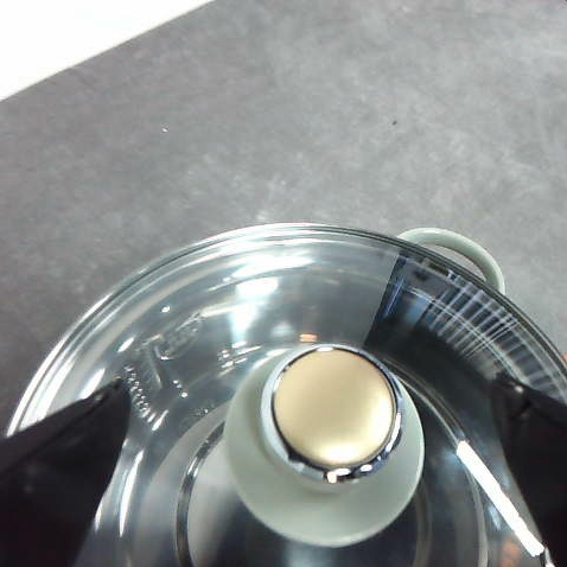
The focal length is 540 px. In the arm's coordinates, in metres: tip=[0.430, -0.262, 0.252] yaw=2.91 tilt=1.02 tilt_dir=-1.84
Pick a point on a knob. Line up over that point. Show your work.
Knob: pixel (330, 425)
Spot straight below the gripper: (305, 451)
Gap right in the picture ≈ 0.007 m
Gap up in the picture ≈ 0.008 m
Picture right, in the arm's axes = (cos(yaw), sin(yaw)) = (cos(2.91), sin(2.91)) = (-0.973, 0.230)
Picture up, in the arm's axes = (-sin(yaw), cos(yaw)) = (-0.230, -0.973)
Move = gap right * picture right + gap up * picture up = 0.007 * (-0.973, 0.230) + 0.008 * (-0.230, -0.973) = (-0.009, -0.006) m
Target = tip + move = (0.430, -0.262) + (-0.009, -0.006) = (0.421, -0.268) m
Length of the move = sqrt((-0.009)^2 + (-0.006)^2) = 0.011 m
Lined up before moving (within 0.02 m)? 0.011 < 0.02, so yes
